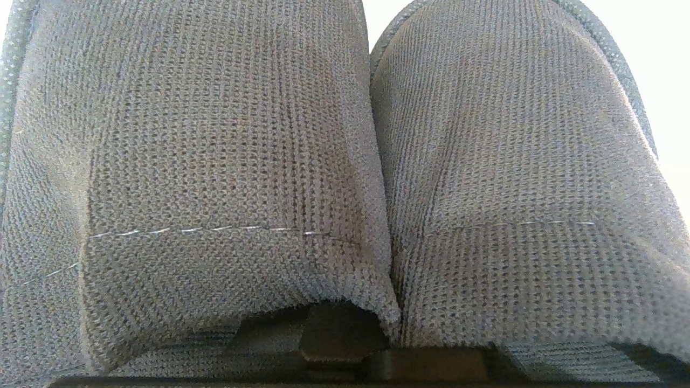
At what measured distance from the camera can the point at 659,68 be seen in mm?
459

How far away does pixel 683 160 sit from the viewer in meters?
0.48

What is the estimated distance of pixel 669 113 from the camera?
0.47 m
